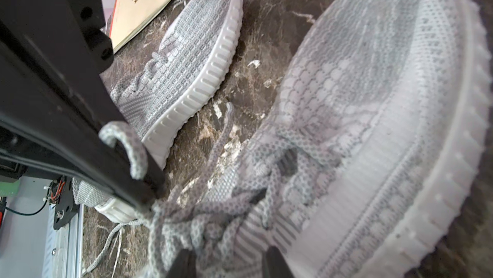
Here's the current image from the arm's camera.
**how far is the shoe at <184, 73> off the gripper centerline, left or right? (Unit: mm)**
Best guess: 36 mm left.

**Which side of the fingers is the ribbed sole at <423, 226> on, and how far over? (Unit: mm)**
Maybe 75 mm right.

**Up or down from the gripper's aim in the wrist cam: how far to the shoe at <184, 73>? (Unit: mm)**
Approximately 17 mm up.

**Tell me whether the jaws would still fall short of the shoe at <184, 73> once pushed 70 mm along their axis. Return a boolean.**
True

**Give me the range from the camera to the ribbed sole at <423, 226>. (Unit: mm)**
The ribbed sole at <423, 226> sits about 98 mm away.

